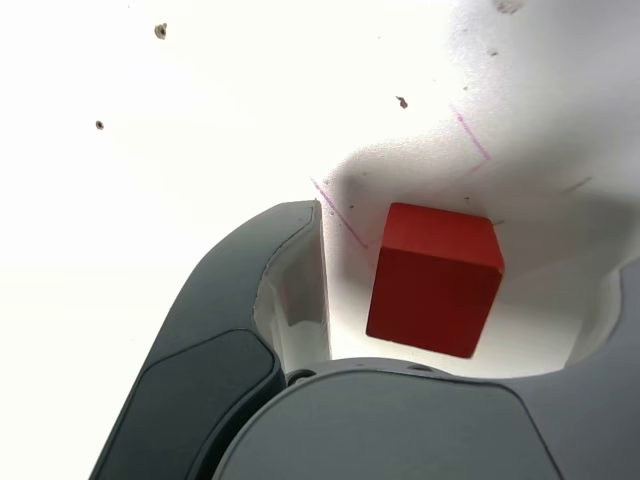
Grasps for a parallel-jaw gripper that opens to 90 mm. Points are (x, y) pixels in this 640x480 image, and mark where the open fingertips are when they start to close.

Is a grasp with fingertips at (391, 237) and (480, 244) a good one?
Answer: No

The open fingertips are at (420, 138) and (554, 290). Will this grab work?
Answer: No

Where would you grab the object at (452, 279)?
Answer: [[356, 247], [509, 278]]

